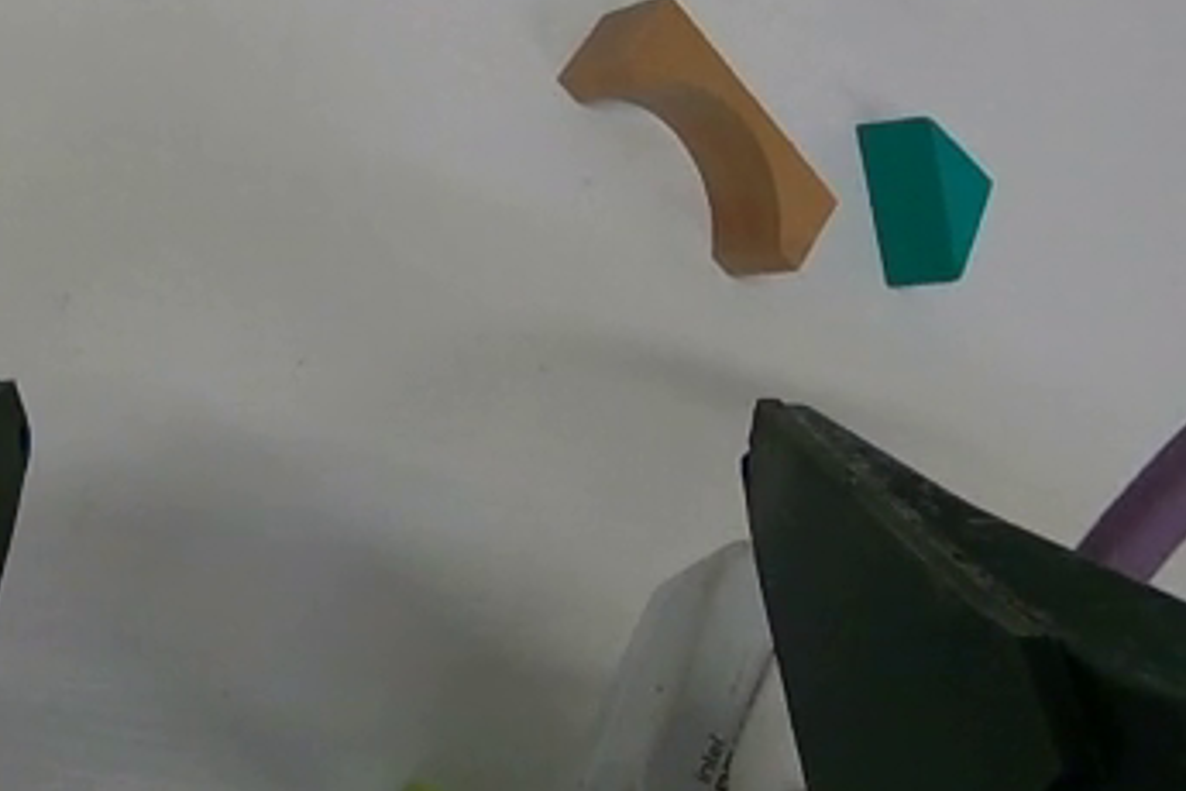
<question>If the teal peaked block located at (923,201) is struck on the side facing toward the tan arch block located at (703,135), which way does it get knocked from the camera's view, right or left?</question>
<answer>Right.</answer>
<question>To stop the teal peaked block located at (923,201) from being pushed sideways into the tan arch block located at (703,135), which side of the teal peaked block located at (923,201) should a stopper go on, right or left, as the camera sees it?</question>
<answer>Left.</answer>
